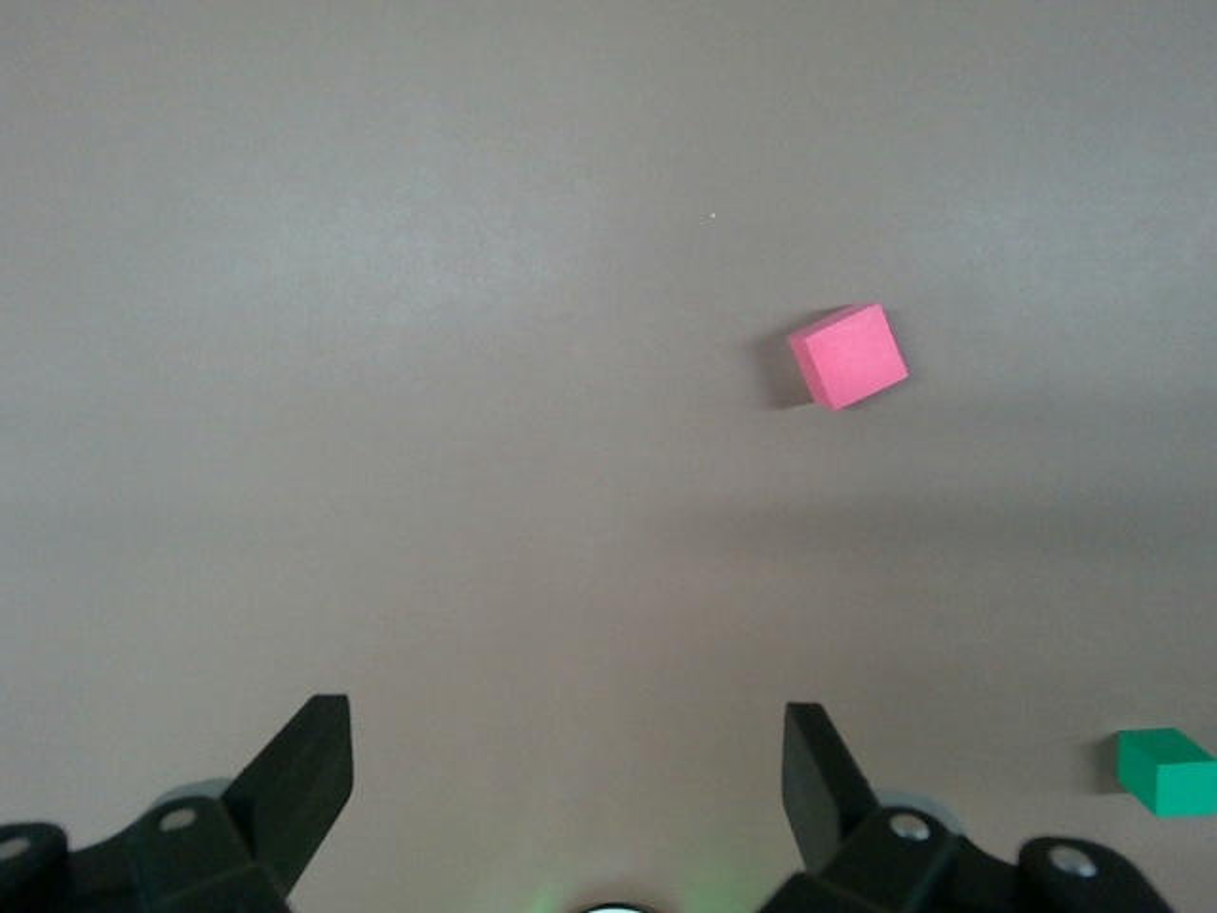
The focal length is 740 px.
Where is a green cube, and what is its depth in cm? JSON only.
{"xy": [1164, 769], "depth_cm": 60.3}
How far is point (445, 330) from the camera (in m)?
0.601
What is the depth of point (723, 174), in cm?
57.1
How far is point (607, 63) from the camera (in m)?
0.558
